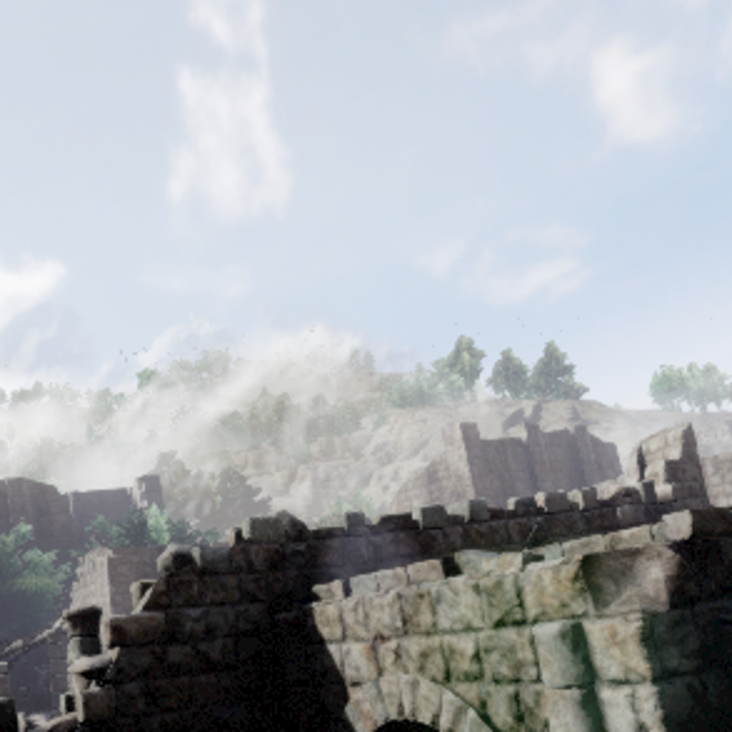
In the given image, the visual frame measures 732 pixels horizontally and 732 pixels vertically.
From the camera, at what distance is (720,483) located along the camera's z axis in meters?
31.6

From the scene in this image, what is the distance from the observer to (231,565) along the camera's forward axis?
10.2m

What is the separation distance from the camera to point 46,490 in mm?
49102

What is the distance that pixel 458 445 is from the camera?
138 ft

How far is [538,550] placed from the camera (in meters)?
9.24

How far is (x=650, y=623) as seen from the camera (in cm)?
607

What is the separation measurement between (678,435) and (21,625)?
33730 mm

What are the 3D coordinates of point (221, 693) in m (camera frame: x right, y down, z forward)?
(-1.82, 4.18, 9.41)

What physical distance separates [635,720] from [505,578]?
5.28ft

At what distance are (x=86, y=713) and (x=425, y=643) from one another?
396 cm

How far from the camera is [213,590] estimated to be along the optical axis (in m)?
9.88

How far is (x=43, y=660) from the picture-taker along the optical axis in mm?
45503

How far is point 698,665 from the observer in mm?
6209

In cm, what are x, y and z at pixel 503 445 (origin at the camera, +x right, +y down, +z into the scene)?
(726, 481, 4430)

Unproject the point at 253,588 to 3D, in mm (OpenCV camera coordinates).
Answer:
(-1503, 3031, 10231)
